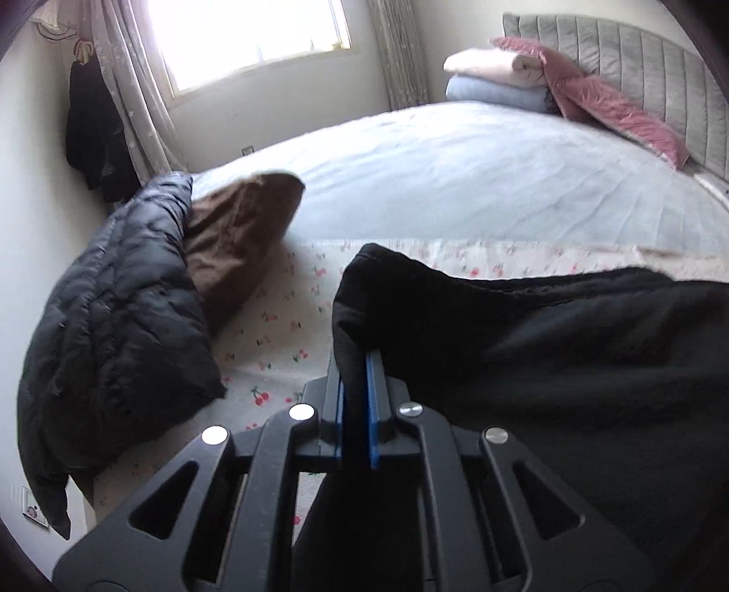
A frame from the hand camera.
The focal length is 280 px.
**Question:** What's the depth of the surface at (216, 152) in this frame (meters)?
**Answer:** about 1.480m

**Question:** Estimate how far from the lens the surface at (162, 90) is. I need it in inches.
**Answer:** about 41.9in

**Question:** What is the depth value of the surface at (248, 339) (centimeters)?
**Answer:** about 23.3cm

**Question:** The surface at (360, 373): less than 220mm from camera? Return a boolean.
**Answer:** true

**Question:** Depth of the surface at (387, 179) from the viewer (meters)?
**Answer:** about 0.449m

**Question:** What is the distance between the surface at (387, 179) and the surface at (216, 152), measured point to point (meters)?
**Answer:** about 1.562m

